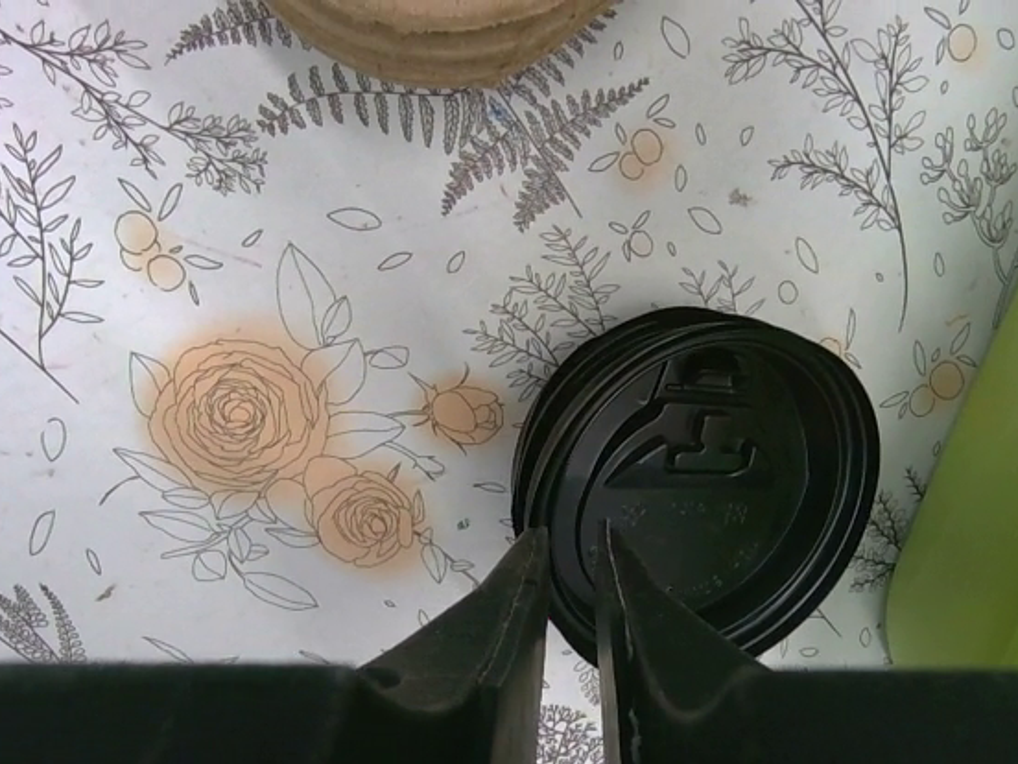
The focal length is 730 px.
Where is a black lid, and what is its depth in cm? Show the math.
Location: (710, 432)
Opposite edges: (516, 488), (877, 476)
Span in the image = sqrt((877 - 516)**2 + (488 - 476)**2) = 361 px
Physical span ~ 9.2 cm
Depth = focal length * physical span / span in the image = 730 * 9.2 / 361 = 18.6 cm
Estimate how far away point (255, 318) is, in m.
0.18
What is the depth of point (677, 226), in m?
0.19
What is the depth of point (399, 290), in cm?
18.3
